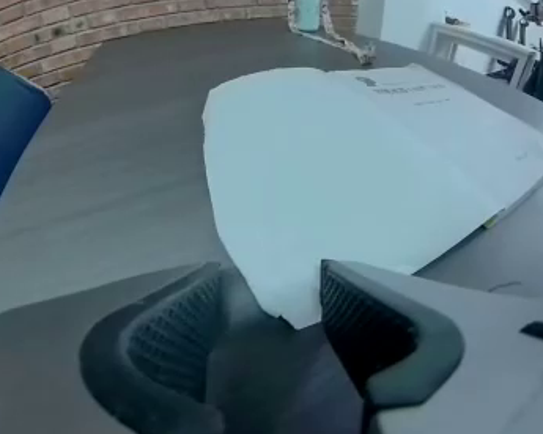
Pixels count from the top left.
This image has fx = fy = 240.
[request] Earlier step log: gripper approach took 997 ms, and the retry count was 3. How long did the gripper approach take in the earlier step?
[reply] 997 ms
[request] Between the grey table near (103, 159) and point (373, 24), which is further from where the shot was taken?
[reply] Point (373, 24) is further.
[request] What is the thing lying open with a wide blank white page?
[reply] An open book
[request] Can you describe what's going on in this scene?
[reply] A dark two-fingered gripper is reaching toward the edge of a white page in an open book on a grey table. A brick wall is visible behind the table, with a teal object near its far edge. Some dark items and a pale frame can be seen in the background at the upper right.
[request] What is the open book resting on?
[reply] The open book is resting on the grey table.
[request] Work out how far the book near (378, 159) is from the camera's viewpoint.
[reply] It's roughly 17.6 cm from the lens.
